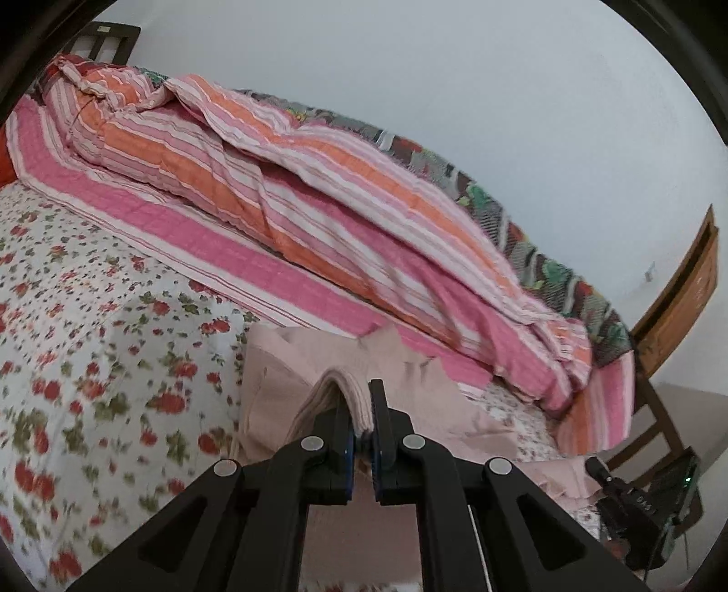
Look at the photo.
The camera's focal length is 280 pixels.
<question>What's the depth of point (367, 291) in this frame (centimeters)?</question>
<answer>41.6</answer>
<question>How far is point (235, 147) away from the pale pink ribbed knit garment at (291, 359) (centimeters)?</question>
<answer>29.4</answer>
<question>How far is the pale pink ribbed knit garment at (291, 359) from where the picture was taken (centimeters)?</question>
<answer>25.9</answer>
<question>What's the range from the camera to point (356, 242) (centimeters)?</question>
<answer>37.1</answer>
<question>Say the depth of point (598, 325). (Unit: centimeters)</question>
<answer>53.7</answer>
